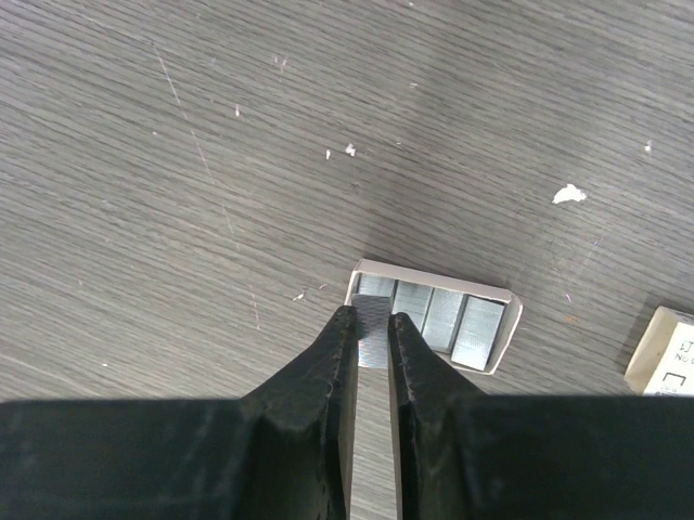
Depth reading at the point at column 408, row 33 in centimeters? 14.6
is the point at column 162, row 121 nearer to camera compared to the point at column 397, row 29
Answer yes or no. No.
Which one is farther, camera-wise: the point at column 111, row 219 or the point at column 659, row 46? point at column 111, row 219
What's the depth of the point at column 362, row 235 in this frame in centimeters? 17.1
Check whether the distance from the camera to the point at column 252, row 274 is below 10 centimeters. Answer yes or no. No.
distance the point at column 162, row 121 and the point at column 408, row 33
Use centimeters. 9.2
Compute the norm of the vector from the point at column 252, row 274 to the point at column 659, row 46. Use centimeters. 15.7
